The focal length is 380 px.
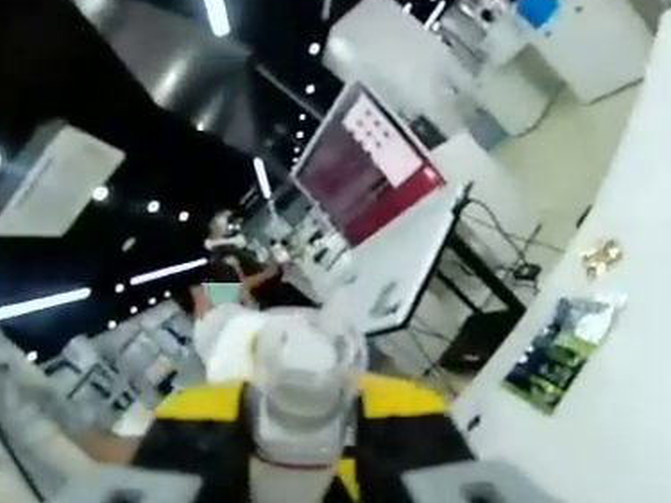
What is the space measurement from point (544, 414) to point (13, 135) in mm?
2912

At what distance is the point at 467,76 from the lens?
340.9 centimetres

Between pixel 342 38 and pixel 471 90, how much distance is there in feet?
5.893

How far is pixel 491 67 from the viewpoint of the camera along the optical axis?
2.999m

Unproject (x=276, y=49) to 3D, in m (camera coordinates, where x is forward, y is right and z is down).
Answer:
(3.907, -0.666, -2.374)

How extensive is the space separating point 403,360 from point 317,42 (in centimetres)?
426.9

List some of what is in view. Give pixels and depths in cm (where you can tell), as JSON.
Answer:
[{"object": "screen", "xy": [364, 174], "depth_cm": 66.5}, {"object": "green packet", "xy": [555, 353], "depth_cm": 38.3}, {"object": "pale translucent cap", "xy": [303, 366]}]

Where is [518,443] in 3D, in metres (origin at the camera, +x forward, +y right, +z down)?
(0.332, 0.199, 0.210)

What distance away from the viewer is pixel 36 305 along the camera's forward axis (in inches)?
131.99

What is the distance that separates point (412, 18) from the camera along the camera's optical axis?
4113 mm

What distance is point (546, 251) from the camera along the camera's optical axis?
1803 mm

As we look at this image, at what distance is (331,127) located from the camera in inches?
25.55

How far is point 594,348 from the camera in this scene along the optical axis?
333 millimetres

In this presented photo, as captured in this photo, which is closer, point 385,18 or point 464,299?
point 464,299

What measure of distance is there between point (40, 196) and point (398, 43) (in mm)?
4194

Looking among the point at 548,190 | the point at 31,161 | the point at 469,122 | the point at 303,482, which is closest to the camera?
the point at 303,482

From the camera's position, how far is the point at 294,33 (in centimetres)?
387.0
